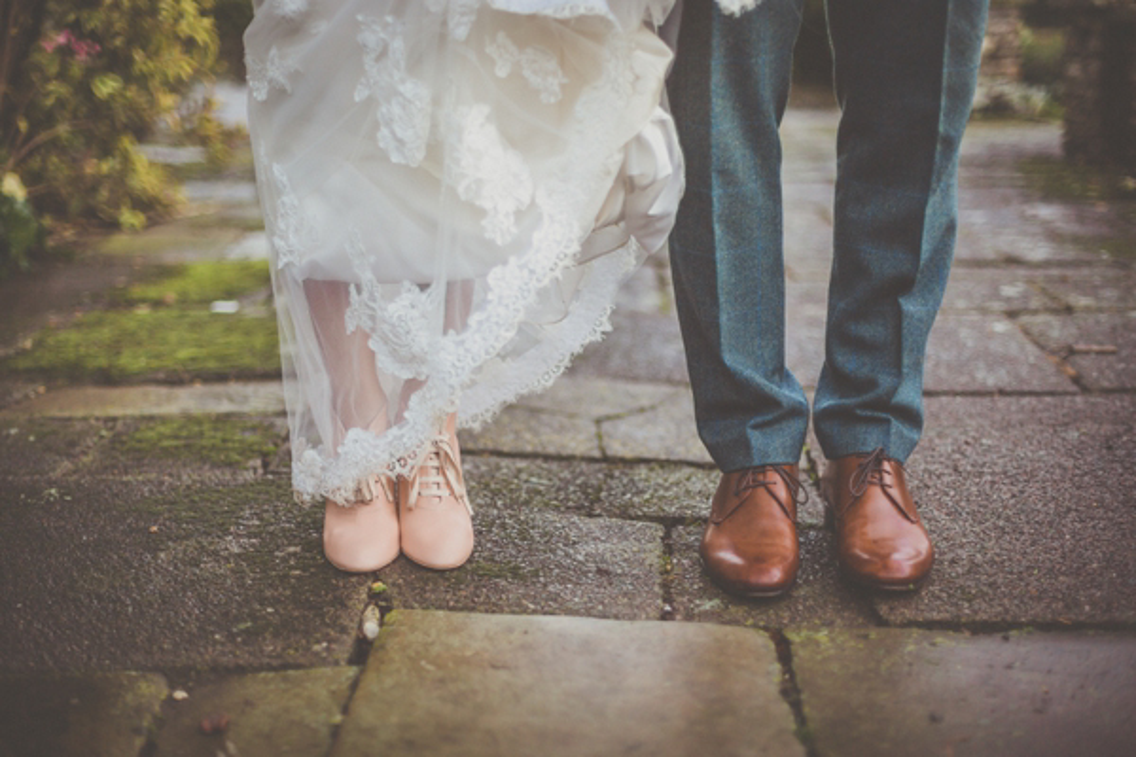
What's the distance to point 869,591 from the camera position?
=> 1.56 m
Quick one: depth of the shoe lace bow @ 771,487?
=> 1.60 m
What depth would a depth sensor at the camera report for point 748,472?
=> 1.61 m
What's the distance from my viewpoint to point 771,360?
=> 1.60 m
